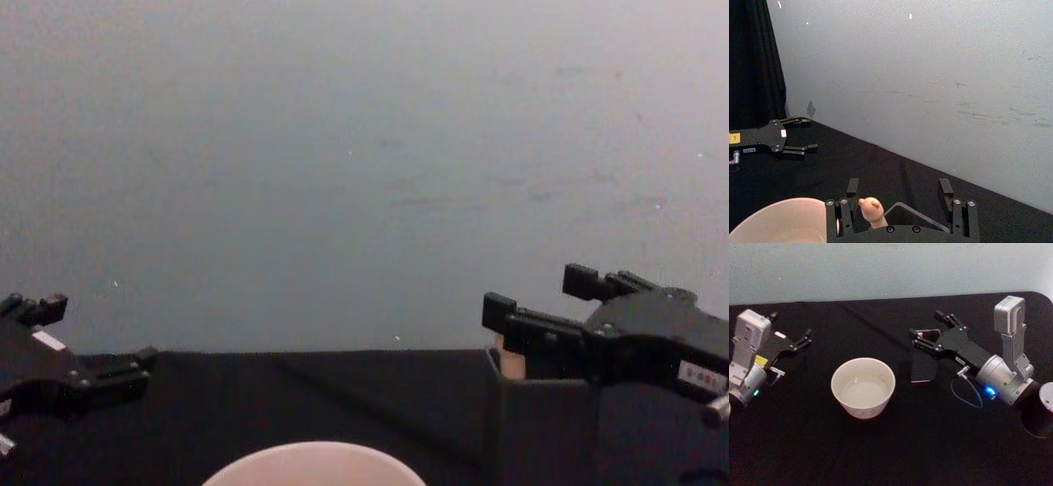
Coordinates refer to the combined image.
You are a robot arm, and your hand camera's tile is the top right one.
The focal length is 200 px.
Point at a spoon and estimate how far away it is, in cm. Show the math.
Position in the image: (871, 211)
Endpoints: (863, 215), (883, 208)
Apparent span = sqrt((883 - 863)^2 + (215 - 208)^2) = 21 px
True span ≈ 1.9 cm
Distance from the camera = focal length * true span / apparent span = 200 * 1.9 / 21 = 18.1 cm
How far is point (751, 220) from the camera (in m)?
0.265
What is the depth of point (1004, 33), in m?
0.349
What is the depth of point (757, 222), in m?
0.271
